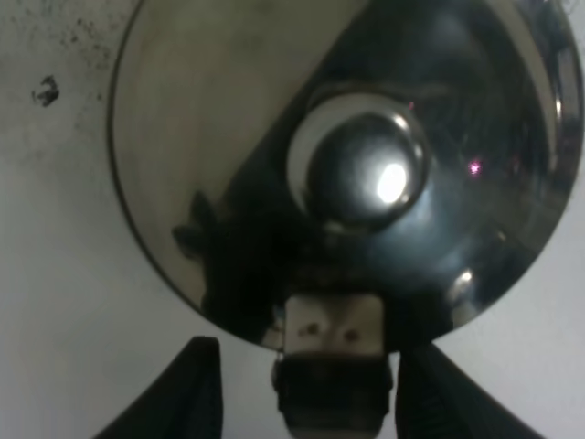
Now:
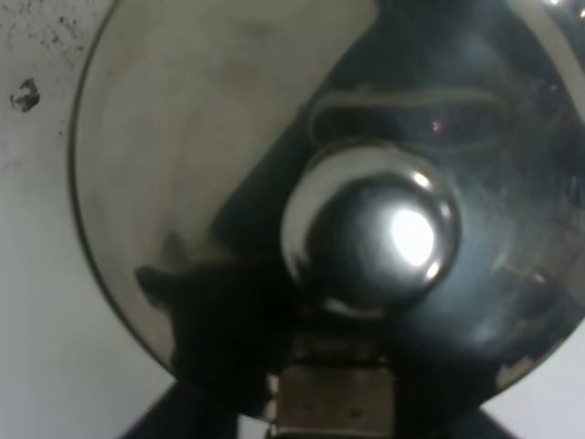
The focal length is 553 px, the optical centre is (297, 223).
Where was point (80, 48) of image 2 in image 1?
[97, 47]
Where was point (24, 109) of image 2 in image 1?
[44, 103]
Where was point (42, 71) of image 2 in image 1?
[61, 69]
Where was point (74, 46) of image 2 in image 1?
[91, 45]
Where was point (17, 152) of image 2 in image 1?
[39, 143]
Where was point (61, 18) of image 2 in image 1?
[79, 20]
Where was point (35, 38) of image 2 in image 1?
[55, 39]
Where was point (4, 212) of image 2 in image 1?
[26, 199]
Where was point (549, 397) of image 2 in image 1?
[533, 364]
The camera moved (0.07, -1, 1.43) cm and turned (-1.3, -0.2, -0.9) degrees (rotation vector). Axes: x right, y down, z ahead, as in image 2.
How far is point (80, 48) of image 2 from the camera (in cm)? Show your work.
Same point in image 1: (97, 47)
Lens distortion: small
Without the rotation = (97, 47) rotated by (1.3, 0.2, 0.9) degrees = (101, 30)
Shift in x = 101 − 80 = 21 px
Pixels from centre = 101 − 297 = -196 px
Depth = (focal length × move right − pixels from centre × move ahead) ÷ shift = (553 × 0.07 − (-196) × 1.43) ÷ 21 = (38.71 − (-280.28)) ÷ 21 = 318.99 ÷ 21 = 15.2 cm
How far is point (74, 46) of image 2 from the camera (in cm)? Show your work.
Same point in image 1: (91, 45)
Lens distortion: small
Without the rotation = (91, 45) rotated by (1.3, 0.2, 0.9) degrees = (95, 28)
Shift in x = 95 − 74 = 21 px
Pixels from centre = 95 − 297 = -202 px
Depth = (focal length × move right − pixels from centre × move ahead) ÷ shift = (553 × 0.07 − (-202) × 1.43) ÷ 21 = (38.71 − (-288.86)) ÷ 21 = 327.57 ÷ 21 = 15.6 cm
